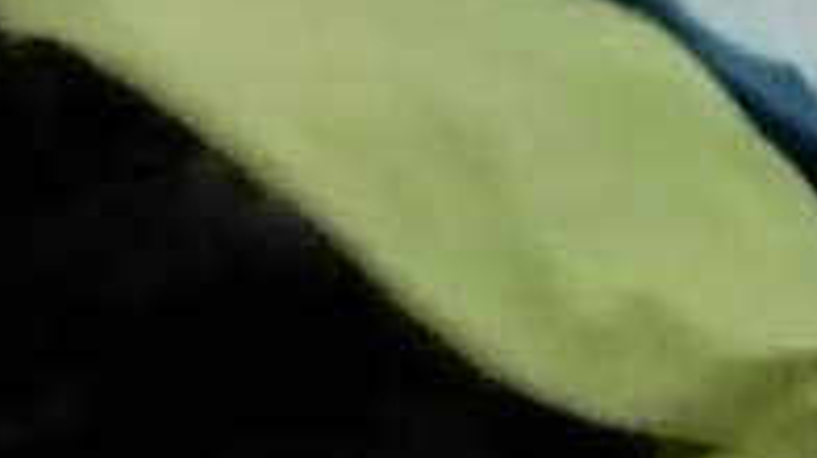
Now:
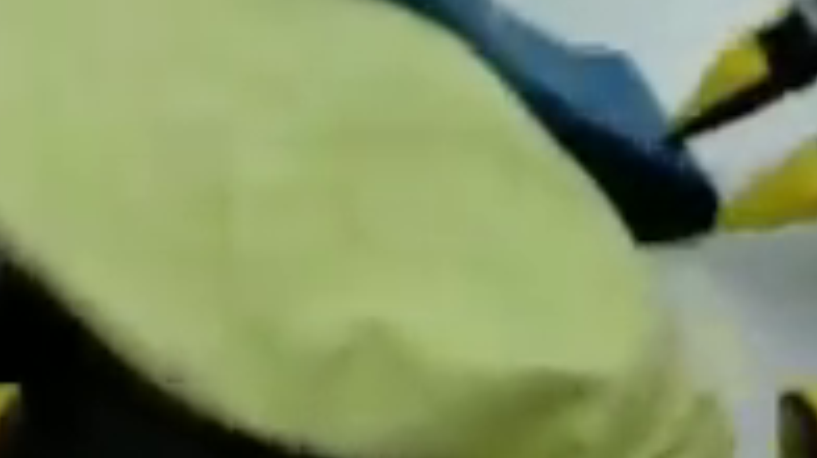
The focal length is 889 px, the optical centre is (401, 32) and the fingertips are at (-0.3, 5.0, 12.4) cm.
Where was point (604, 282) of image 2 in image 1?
out of view
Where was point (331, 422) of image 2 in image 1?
[593, 385]
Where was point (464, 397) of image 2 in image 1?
[715, 366]
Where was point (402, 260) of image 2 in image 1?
[649, 236]
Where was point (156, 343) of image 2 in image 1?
[436, 302]
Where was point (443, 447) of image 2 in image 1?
[692, 413]
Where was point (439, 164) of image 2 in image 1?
[668, 149]
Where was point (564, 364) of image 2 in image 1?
[804, 340]
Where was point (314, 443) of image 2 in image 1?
[577, 404]
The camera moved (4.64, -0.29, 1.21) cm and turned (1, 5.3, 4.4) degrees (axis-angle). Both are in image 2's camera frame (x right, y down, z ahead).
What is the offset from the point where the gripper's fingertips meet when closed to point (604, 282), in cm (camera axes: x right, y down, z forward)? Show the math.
Same point in image 1: out of view, so can't triangulate
Depth by eye ≈ 20.4 cm
Right of the camera ≈ 4.9 cm
Down from the camera ≈ 6.0 cm
Offset = (right, down, depth) - fingertips = (4.9, 6.0, 20.4) - (-0.3, 5.0, 12.4) = (5.2, 1.0, 8.0) cm
Would closing now pinch that exact spot? no
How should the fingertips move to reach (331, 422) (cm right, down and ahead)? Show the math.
Same point in image 1: (593, 385)
Lens distortion: too large to triangulate
Depth by eye ≈ 17.3 cm
Right of the camera ≈ -1.5 cm
Down from the camera ≈ 8.2 cm
Offset = (right, down, depth) - fingertips = (-1.5, 8.2, 17.3) - (-0.3, 5.0, 12.4) = (-1.2, 3.2, 4.9) cm
Would closing now pinch that exact spot? no
